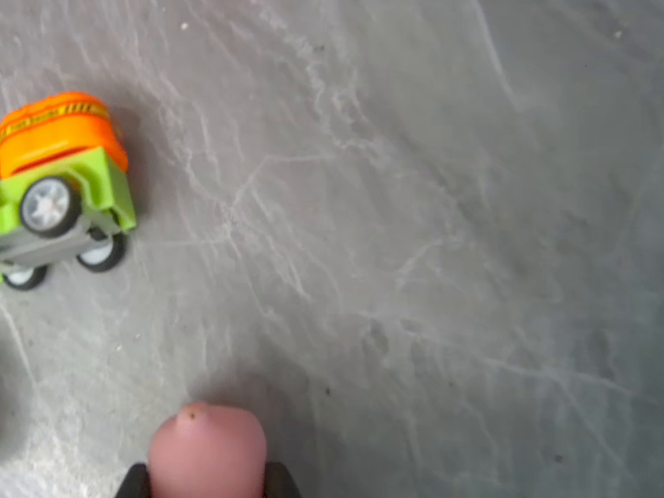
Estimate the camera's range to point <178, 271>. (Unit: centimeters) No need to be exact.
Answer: about 11 centimeters
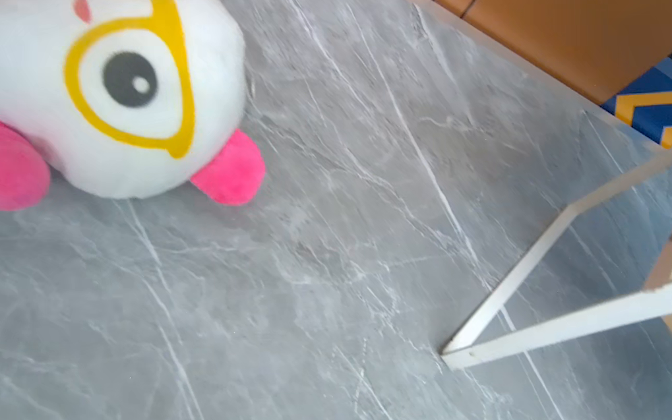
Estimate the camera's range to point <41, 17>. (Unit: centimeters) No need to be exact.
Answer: about 20 centimeters
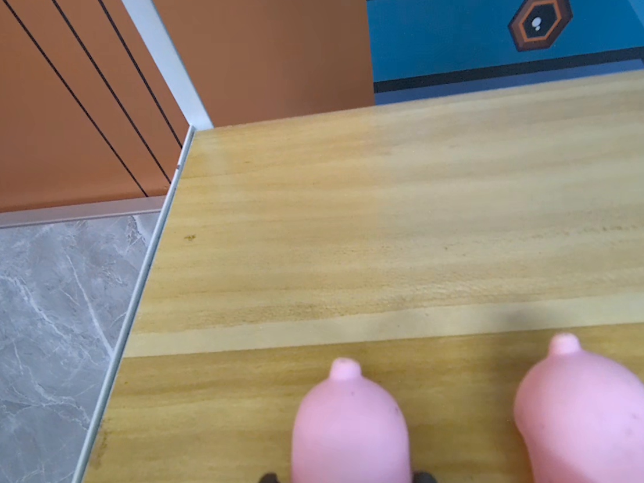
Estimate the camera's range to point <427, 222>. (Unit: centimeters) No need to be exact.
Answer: about 15 centimeters
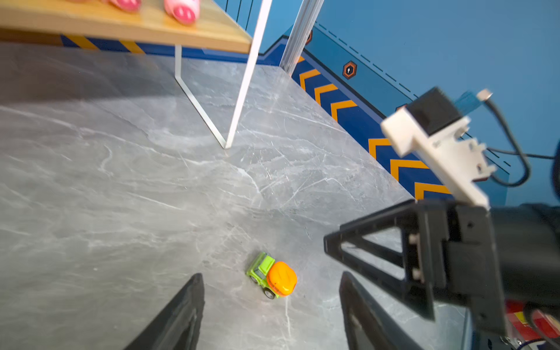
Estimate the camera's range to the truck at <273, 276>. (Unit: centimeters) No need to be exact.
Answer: about 21 centimeters
